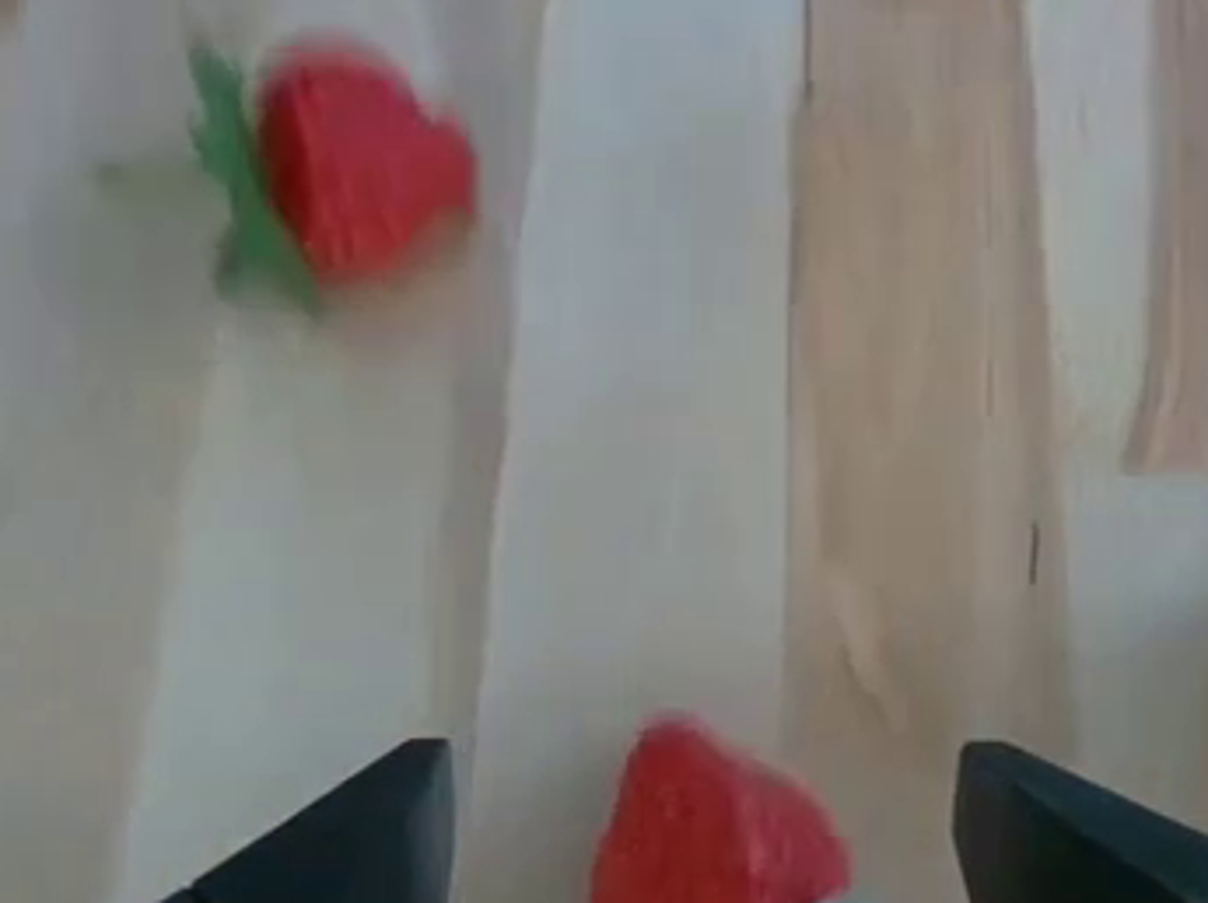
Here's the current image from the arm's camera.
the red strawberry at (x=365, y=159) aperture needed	2.9 cm
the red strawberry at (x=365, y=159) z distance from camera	18.0 cm
